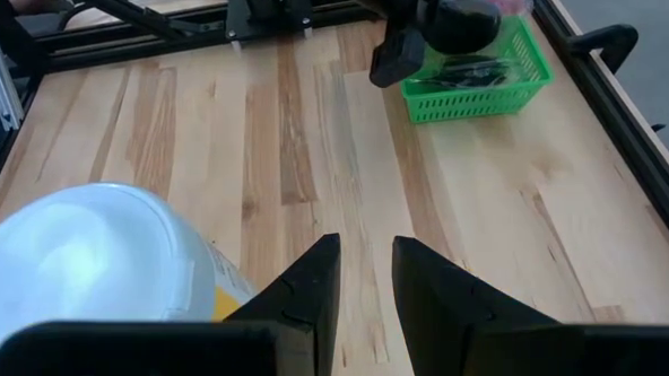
What distance is pixel (x=77, y=299) from the camera at? (Unit: mm) Leave out the unit.

139

How far is pixel (x=416, y=334) from me, looking through this camera? (Unit: mm) Leave out the unit.

84

Say the depth of pixel (x=121, y=60). (Unit: mm) Leave out the unit.

550

Quick check: how far is pixel (x=121, y=60) from pixel (x=375, y=50)? (Unit: mm) Leave out the unit.

423

Now find how far pixel (x=427, y=36) is from pixel (x=568, y=95). (Unit: mm) Leave out the unit.

197

Let me know how far beyond pixel (x=427, y=36) pixel (x=568, y=95) sits along the viewing direction. (Unit: mm) Leave out the unit.

63

Depth of pixel (x=375, y=50) from the viewer? (Unit: mm) Leave out the unit.

344

